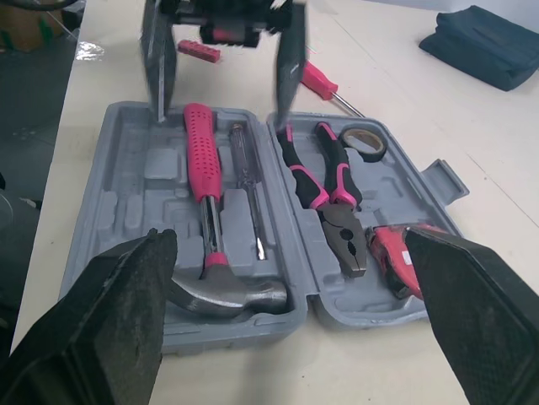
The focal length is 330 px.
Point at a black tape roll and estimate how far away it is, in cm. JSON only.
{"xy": [350, 137], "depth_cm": 31.1}
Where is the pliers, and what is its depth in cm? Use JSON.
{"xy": [335, 200], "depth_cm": 23.9}
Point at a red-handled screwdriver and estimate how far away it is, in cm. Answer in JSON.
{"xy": [315, 79], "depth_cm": 37.7}
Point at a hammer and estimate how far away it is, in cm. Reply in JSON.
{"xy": [220, 295], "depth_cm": 16.5}
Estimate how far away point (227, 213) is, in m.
0.212
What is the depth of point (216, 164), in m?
0.235
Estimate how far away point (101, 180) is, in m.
0.208
